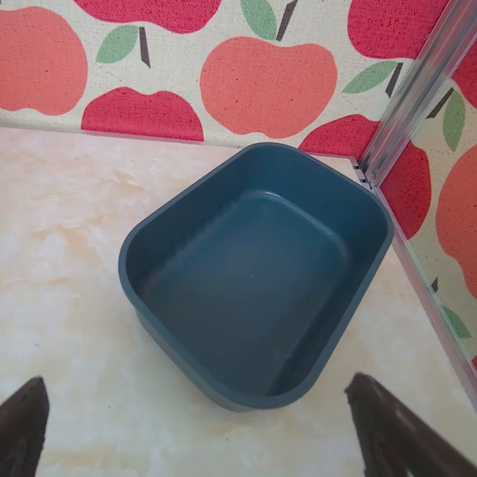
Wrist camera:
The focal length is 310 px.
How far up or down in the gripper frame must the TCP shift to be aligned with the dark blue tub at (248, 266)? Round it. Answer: down: 4 in
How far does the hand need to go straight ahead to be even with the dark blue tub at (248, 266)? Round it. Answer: 8 in
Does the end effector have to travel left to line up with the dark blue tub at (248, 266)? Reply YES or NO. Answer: NO
